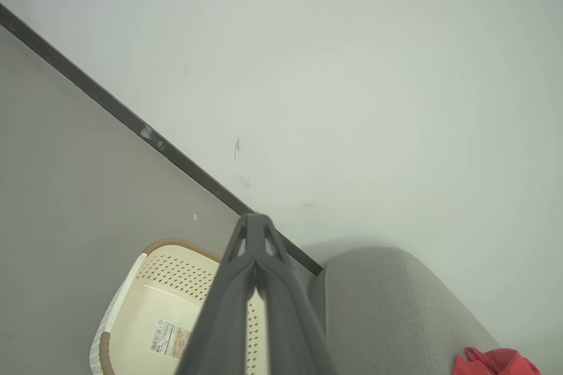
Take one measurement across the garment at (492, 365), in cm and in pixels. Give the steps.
Real size ≈ 13.5 cm
Edge pixels: (455, 365), (534, 365)
Size in pixels = 534 - 455 = 79 px
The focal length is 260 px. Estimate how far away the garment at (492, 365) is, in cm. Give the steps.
Depth = focal length · real size / size in pixels = 260 · 13.5 / 79 = 44.4 cm
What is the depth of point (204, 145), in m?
0.687
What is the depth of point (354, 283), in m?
0.663
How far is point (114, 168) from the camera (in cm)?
60.0
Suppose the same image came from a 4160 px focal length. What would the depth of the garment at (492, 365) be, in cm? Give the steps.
Depth = focal length · real size / size in pixels = 4160 · 13.5 / 79 = 710.9 cm
